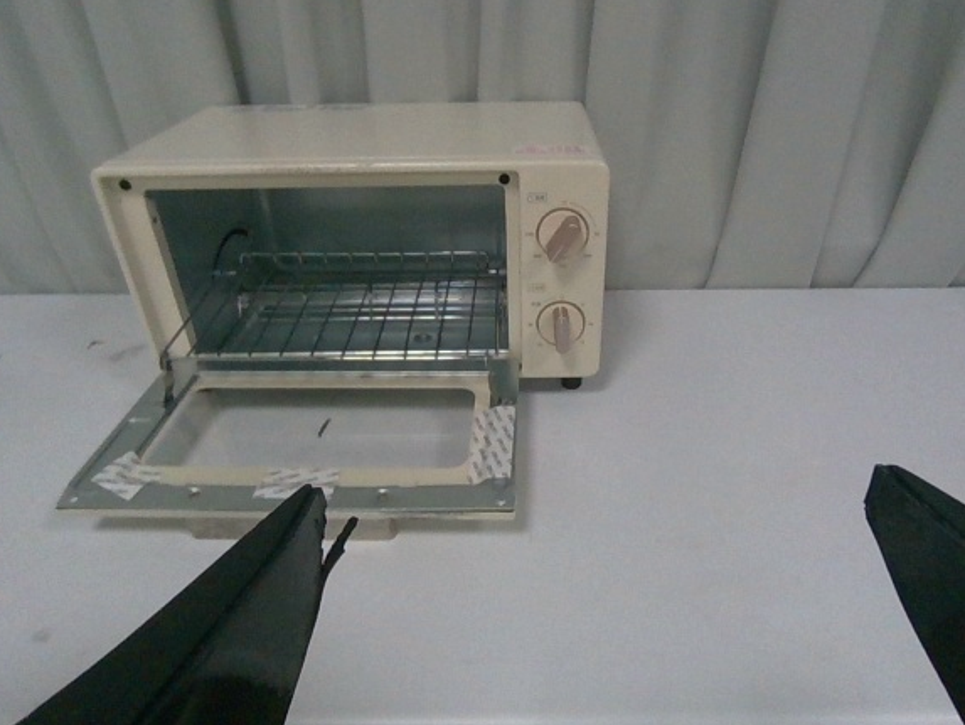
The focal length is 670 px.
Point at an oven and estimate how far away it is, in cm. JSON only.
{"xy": [352, 275], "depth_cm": 66.1}
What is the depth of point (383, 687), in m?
0.345
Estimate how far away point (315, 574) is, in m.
0.094
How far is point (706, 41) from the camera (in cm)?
57.7
